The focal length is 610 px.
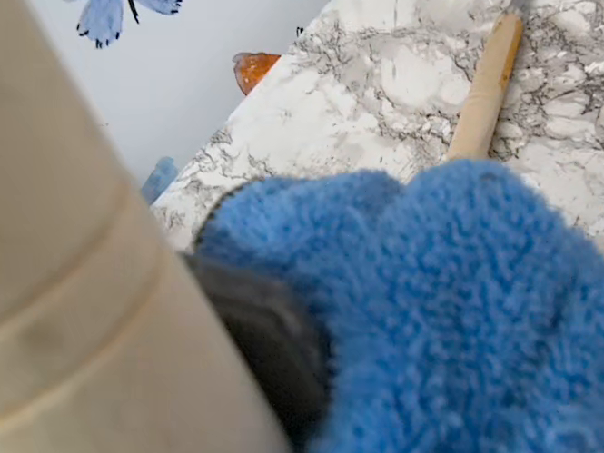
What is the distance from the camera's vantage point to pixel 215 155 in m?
0.592

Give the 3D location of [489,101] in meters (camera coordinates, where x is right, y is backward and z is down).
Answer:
(0.122, -0.377, -0.076)

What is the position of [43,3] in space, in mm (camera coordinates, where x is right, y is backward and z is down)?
(-226, -580, -188)

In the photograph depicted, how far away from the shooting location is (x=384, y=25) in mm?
539

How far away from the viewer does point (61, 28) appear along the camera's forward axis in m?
0.591

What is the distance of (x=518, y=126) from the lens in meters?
0.375

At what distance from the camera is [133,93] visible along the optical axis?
63.7cm

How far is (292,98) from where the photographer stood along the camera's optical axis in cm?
56.5

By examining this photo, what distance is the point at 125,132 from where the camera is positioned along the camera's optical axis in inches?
25.34

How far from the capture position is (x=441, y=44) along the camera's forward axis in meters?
0.472

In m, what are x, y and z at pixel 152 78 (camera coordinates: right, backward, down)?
(-0.146, -0.641, -0.141)

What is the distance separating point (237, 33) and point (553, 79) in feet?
1.251

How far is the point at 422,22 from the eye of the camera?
50.5 cm
